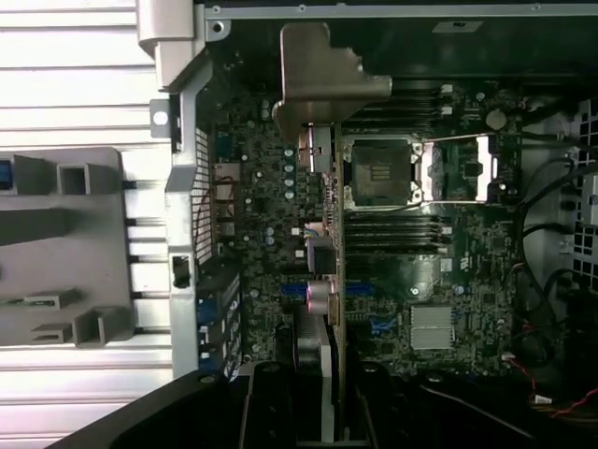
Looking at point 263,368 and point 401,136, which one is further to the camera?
point 401,136

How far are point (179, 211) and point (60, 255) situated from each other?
0.834 ft

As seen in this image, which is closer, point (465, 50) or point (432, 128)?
point (465, 50)

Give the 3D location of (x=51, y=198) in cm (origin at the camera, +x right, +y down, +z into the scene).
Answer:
(-26.2, -3.2, 38.7)

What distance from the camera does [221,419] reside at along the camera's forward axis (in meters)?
0.096

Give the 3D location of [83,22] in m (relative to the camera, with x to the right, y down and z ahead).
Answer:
(-0.220, -0.211, 0.373)

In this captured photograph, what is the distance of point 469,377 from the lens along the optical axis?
0.388m

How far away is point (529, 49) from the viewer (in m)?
0.284

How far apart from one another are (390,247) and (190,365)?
0.225 m

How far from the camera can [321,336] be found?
0.120 meters

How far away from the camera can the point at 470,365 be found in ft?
1.269

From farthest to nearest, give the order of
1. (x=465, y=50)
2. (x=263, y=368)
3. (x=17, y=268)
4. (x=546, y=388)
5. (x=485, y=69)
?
1. (x=17, y=268)
2. (x=546, y=388)
3. (x=485, y=69)
4. (x=465, y=50)
5. (x=263, y=368)

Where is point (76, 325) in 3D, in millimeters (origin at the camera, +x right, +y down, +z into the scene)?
(-218, 95, 358)

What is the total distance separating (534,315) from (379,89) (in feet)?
1.246

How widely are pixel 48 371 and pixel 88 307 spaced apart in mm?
92

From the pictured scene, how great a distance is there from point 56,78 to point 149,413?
1.374ft

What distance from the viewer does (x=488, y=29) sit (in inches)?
9.73

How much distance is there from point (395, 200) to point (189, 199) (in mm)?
220

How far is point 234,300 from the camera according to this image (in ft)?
1.091

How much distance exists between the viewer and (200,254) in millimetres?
300

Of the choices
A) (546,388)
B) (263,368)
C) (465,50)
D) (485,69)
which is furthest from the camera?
(546,388)

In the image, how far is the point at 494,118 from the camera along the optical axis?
35.6 centimetres
